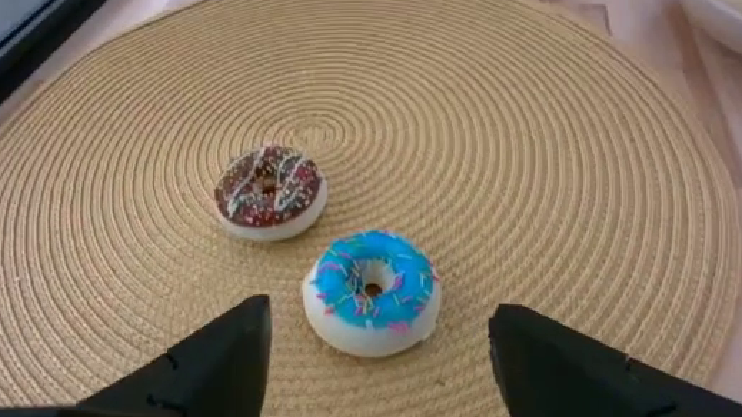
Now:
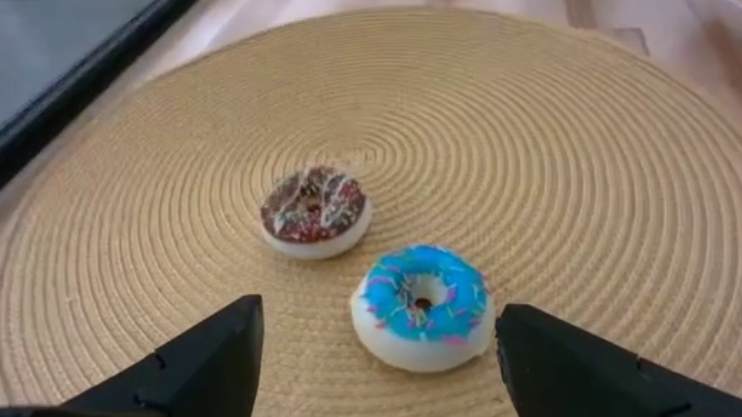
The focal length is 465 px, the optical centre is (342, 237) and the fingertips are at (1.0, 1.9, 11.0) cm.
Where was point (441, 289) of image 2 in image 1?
[389, 276]
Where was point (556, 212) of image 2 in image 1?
[508, 196]
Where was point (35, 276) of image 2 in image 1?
out of view
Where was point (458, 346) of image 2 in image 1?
[402, 332]
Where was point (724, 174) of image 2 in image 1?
[667, 162]
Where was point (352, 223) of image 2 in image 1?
[306, 206]
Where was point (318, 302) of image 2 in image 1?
[271, 284]
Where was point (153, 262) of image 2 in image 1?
[106, 241]
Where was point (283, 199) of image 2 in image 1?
[238, 180]
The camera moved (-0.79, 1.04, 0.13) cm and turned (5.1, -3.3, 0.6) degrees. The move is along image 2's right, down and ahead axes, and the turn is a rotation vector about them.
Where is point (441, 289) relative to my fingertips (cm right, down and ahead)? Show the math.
In image 1: (389, 276)
Lens distortion: small
Corrected for the turn = (389, 276) rotated by (-5.1, 3.3, -0.6) degrees = (418, 318)
Shift in y = 318 - 289 = 29 px
Pixels from centre = 318 - 237 = 81 px
Depth = (focal length · move down - pixels from centre · move ahead) / shift = (465 · 1.04 - 81 · 0.13) / 29 = (483.6 - 10.53) / 29 = 473.07 / 29 = 16.3 cm
Right of the camera = (x - centre x) · depth / focal length = (441 - 342) · 16.3 / 465 = 3.5 cm
Down from the camera = (y - centre y) · depth / focal length = (289 - 237) · 16.3 / 465 = 1.8 cm
From the fingertips = (right, down, depth) - fingertips = (3.5, 1.8, 16.3) - (1.0, 1.9, 11.0) = (2.5, -0.1, 5.3) cm
Would closing now pinch that exact spot? no
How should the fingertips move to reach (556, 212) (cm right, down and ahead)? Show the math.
In image 1: (508, 196)
Lens distortion: small
Corrected for the turn = (508, 196) rotated by (-5.1, 3.3, -0.6) degrees = (538, 235)
Shift in y = 235 - 212 = 23 px
Pixels from centre = 235 - 237 = -2 px
Depth = (focal length · move down - pixels from centre · move ahead) / shift = (465 · 1.04 - (-2) · 0.13) / 23 = (483.6 - (-0.26)) / 23 = 483.86 / 23 = 21.0 cm
Right of the camera = (x - centre x) · depth / focal length = (556 - 342) · 21.0 / 465 = 9.7 cm
Down from the camera = (y - centre y) · depth / focal length = (212 - 237) · 21.0 / 465 = -1.1 cm
From the fingertips = (right, down, depth) - fingertips = (9.7, -1.1, 21.0) - (1.0, 1.9, 11.0) = (8.7, -3.0, 10.0) cm
Would closing now pinch that exact spot? no
